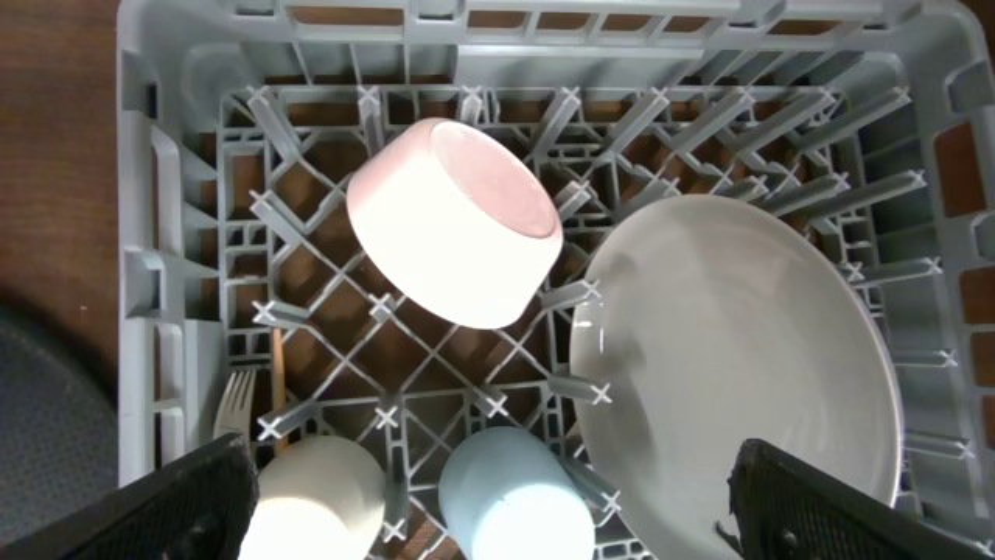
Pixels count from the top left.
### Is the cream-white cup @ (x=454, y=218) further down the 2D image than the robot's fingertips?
No.

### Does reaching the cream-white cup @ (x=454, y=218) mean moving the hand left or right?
Left.

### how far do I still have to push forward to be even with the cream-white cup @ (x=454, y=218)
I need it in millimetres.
148 millimetres.

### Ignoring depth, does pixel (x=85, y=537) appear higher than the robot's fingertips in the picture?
No.

